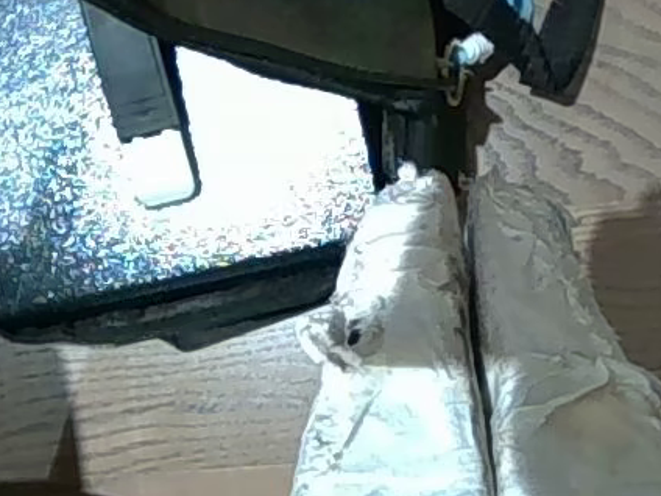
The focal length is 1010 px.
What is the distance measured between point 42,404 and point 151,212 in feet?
0.707

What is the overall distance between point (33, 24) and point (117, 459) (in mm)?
264

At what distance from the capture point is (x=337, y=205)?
1.304ft

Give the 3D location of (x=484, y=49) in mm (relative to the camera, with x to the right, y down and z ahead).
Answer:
(68, -86, 440)

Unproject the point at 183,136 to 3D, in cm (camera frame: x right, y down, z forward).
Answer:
(-5.7, -4.3, 39.8)

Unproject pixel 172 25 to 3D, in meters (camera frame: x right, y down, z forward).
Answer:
(-0.050, -0.070, 0.325)

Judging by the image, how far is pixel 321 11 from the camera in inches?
14.56

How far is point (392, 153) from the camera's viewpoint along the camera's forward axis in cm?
40.1

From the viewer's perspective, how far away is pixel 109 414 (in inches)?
22.34

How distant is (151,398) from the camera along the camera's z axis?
0.564 meters

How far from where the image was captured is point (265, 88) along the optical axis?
1.302 feet

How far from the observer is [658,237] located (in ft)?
1.735

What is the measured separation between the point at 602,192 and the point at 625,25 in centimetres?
8.8

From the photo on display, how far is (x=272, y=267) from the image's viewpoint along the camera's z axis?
403 millimetres

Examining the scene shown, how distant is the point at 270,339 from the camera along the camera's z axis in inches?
21.82

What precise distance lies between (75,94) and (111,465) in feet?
0.813
